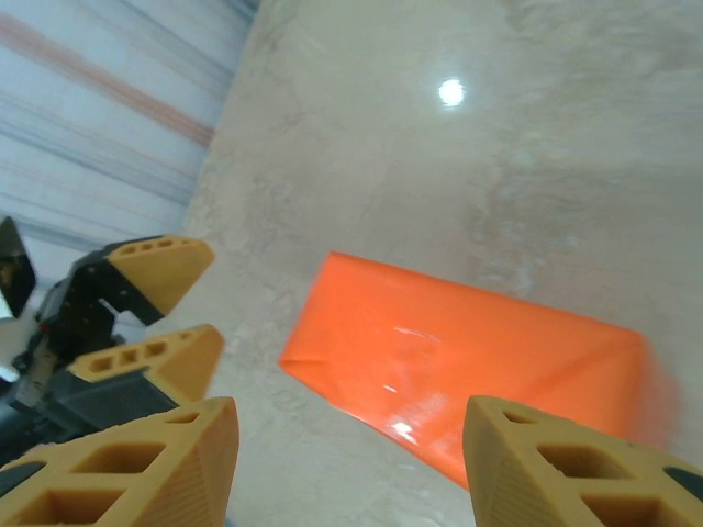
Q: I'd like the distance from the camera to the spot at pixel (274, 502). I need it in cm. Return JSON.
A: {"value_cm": 40.8}
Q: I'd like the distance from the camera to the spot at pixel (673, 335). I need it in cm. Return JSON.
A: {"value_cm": 24.7}
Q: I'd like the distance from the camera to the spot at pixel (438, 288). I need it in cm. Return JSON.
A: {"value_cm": 18.3}
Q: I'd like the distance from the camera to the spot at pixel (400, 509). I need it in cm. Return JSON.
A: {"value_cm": 32.6}
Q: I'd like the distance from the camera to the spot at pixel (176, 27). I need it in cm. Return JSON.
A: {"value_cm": 65.5}
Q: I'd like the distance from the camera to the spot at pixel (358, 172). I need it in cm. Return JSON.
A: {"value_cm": 45.1}
